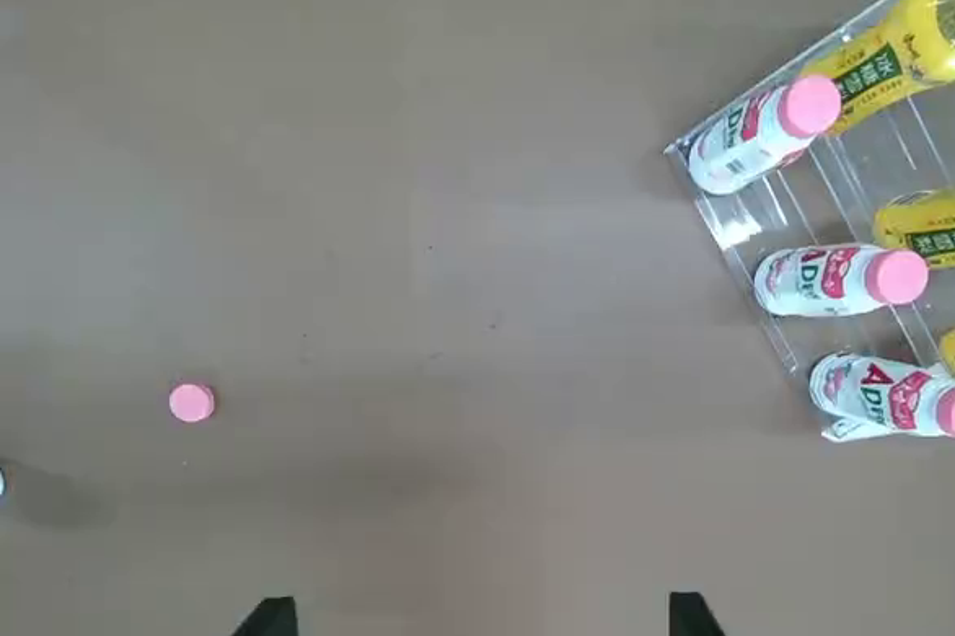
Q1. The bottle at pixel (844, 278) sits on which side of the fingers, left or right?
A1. right

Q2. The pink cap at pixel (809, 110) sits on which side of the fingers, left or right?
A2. right

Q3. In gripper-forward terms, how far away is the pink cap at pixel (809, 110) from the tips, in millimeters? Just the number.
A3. 310

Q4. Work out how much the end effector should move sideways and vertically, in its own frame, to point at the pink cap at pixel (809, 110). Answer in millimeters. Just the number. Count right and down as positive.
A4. [207, -208]

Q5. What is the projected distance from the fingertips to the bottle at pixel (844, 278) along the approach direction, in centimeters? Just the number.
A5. 34.8

